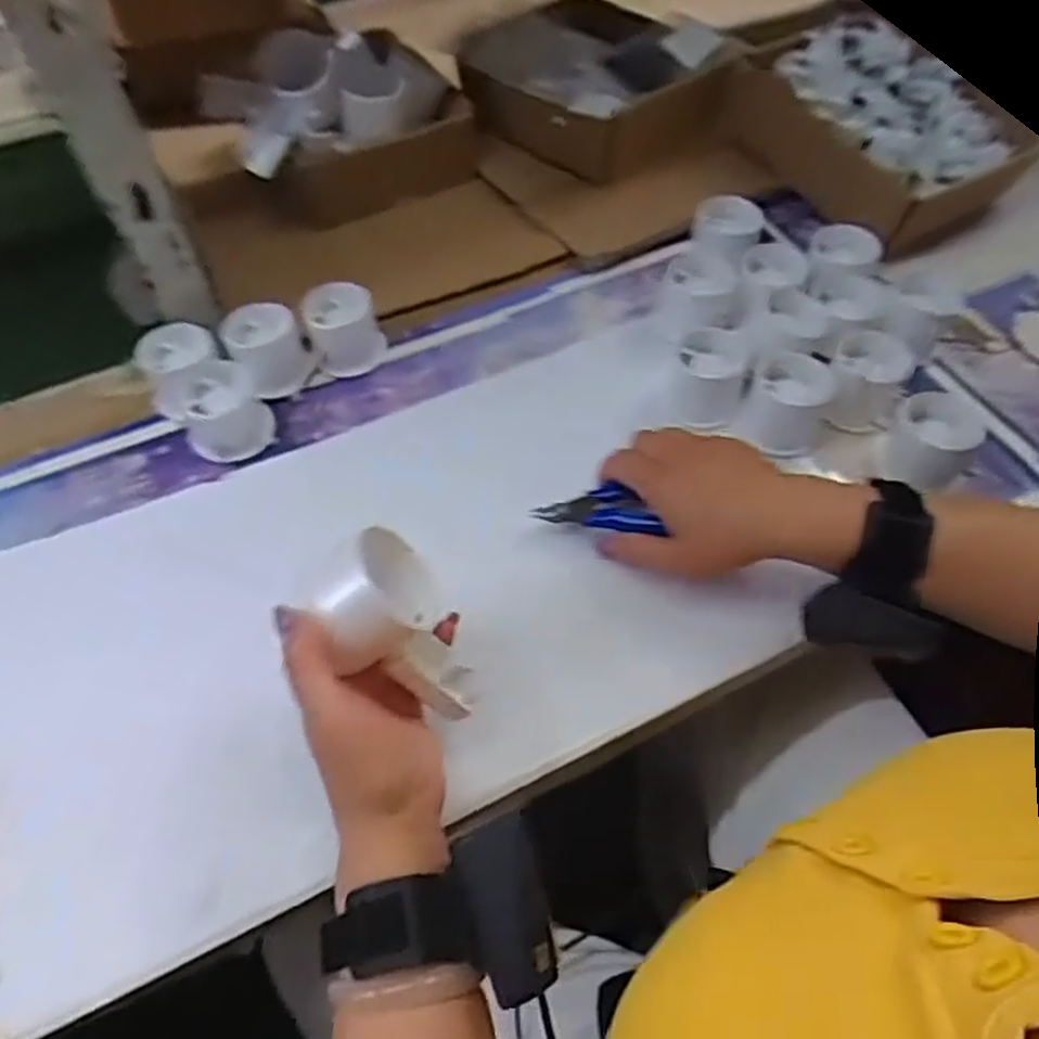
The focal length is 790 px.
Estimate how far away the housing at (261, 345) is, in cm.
60.8
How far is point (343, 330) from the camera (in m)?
0.60
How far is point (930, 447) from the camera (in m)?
0.52
